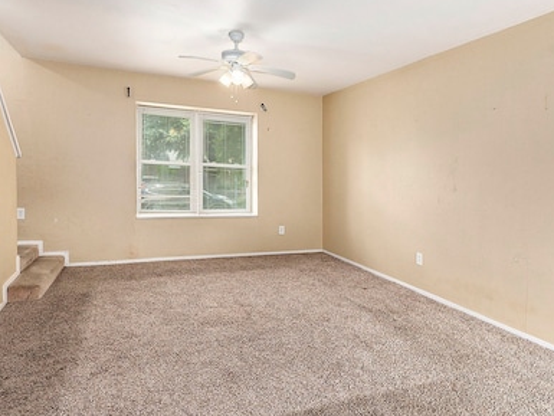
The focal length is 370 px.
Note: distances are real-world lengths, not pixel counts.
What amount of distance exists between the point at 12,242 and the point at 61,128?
1.50 metres

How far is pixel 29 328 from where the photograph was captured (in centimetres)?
288

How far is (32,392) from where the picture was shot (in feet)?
6.95

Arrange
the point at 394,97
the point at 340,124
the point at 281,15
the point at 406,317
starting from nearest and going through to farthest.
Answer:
the point at 281,15
the point at 406,317
the point at 394,97
the point at 340,124

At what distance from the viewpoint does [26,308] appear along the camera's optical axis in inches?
128

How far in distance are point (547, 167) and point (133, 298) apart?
141 inches

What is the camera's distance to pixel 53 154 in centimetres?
434

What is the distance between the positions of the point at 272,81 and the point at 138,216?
242cm

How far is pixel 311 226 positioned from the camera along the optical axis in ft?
18.3

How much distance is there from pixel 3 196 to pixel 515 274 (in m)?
4.19

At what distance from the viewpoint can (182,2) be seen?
2.51 m

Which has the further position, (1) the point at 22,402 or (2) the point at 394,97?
(2) the point at 394,97

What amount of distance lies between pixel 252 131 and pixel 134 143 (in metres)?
1.57

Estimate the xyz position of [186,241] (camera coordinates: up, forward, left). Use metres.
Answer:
(-0.40, 4.99, 1.18)

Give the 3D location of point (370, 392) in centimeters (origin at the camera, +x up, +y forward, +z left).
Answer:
(-99, 209, -52)

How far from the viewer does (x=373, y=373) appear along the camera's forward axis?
2279 millimetres

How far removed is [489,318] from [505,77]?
1.97 metres

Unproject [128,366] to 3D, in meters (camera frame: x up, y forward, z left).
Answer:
(-0.94, 2.39, 0.89)

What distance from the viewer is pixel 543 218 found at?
257 centimetres

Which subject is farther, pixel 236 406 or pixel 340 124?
pixel 340 124

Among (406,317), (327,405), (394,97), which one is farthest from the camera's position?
(394,97)

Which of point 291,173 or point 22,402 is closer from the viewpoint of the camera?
point 22,402

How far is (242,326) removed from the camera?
2972mm
